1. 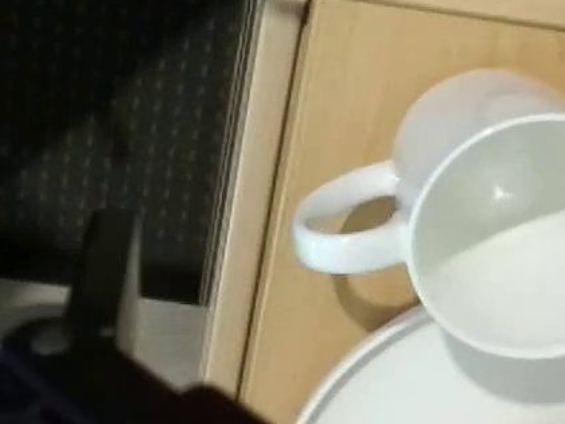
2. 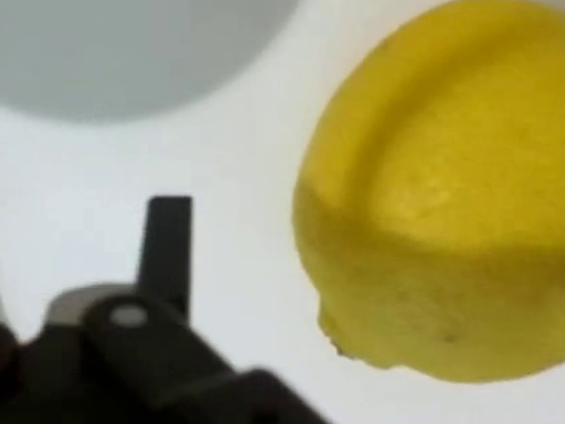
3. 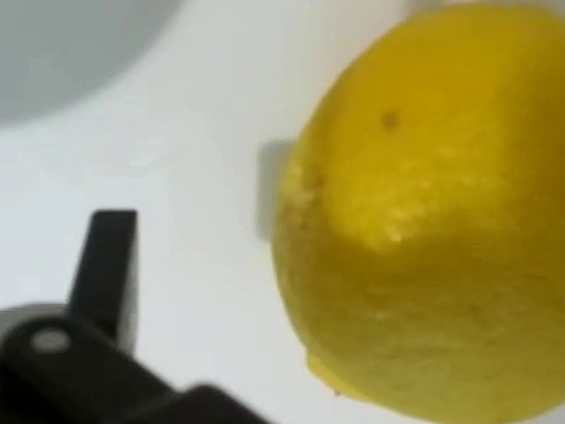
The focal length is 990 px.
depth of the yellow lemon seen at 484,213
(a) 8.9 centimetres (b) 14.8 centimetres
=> b
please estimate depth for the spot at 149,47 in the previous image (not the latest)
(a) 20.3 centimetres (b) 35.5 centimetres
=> a
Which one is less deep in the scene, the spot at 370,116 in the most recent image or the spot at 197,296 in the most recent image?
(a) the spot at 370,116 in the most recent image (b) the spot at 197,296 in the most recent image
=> a
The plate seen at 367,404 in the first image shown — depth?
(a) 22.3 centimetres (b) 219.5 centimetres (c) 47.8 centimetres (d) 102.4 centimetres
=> c
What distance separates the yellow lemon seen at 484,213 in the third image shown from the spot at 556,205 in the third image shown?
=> 1.1 centimetres
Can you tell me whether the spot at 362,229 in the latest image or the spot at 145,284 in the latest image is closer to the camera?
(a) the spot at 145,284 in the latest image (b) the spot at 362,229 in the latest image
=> b
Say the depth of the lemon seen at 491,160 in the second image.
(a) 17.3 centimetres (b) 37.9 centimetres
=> a
